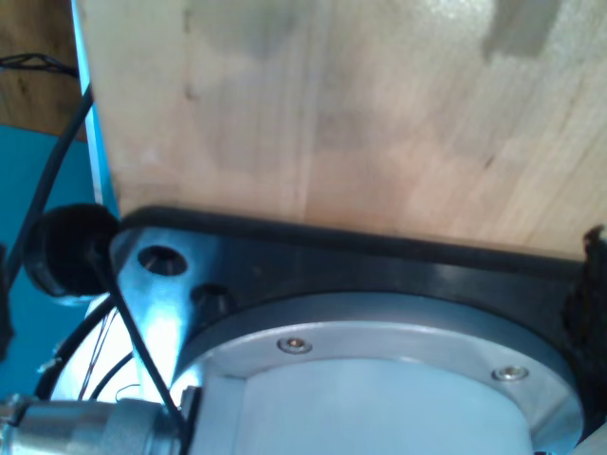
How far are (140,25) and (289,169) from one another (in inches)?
1.58

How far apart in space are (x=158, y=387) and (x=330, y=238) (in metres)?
0.06

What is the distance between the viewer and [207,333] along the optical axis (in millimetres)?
146

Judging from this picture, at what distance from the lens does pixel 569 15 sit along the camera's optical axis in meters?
0.09

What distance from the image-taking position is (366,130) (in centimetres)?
11.3

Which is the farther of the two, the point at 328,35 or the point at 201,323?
the point at 201,323

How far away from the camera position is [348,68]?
103mm

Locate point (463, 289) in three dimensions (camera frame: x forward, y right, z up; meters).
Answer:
(0.137, 0.038, -0.014)

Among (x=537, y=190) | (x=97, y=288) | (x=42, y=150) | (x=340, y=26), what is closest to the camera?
(x=340, y=26)

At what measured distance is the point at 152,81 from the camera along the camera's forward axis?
0.356 ft

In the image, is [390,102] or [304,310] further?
[304,310]

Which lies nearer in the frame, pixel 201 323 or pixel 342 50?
pixel 342 50

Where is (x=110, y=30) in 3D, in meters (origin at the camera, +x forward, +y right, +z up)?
(0.101, -0.033, 0.035)

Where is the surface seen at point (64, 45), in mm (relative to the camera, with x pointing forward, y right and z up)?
(1021, -414, 325)

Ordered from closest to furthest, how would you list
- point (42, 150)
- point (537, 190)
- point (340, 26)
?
point (340, 26), point (537, 190), point (42, 150)

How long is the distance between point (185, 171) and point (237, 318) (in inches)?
1.54

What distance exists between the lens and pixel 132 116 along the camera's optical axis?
0.376 ft

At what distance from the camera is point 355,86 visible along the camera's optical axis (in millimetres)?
106

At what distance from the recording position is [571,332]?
0.13m

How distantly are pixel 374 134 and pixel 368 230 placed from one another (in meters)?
0.03

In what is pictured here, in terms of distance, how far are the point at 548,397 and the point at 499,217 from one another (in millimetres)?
56

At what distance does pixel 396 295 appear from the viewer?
0.13 metres

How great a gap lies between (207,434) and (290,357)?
0.03 meters
